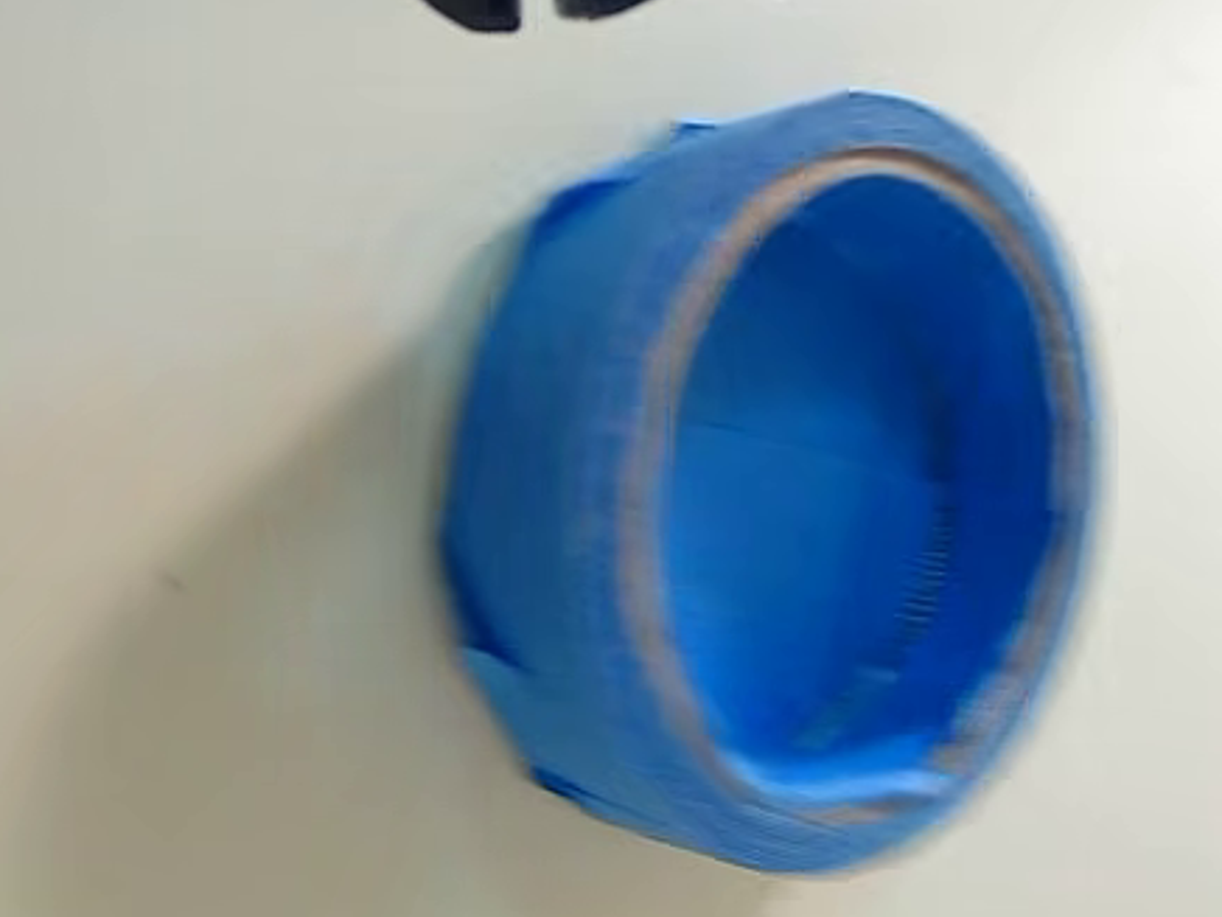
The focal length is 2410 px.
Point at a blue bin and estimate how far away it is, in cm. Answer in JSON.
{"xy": [786, 483], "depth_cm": 18.6}
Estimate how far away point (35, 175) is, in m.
0.15
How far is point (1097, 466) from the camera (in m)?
0.20
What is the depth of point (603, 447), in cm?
16.1
